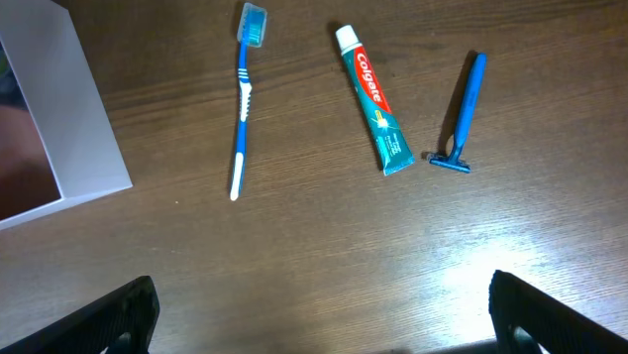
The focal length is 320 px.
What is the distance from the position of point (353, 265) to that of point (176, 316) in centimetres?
20.1

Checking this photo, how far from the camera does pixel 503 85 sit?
31.8 centimetres

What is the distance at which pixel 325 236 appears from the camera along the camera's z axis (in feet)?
1.105

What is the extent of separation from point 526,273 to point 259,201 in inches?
11.36

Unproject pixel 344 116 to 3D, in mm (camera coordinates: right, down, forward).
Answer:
(30, -61, 325)

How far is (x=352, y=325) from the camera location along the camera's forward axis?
0.344 meters

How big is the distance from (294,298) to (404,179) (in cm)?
17.1

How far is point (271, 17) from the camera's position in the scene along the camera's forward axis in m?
0.319

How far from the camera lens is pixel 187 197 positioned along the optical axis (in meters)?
0.337

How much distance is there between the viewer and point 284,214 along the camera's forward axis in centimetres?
33.6

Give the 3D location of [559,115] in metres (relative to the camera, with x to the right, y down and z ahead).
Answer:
(0.244, -0.061, 0.319)

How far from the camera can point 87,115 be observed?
30.0 cm

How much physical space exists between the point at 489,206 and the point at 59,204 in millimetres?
396

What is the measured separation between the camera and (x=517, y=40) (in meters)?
0.314

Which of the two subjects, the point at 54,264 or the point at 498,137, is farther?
the point at 54,264

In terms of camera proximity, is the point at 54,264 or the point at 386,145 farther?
the point at 54,264

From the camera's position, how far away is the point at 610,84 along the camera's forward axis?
0.315 metres

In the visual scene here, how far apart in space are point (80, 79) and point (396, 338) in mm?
415

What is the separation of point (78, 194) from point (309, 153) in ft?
0.675

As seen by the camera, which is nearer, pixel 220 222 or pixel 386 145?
pixel 386 145

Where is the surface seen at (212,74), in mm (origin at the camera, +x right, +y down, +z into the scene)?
(-103, -104, 325)
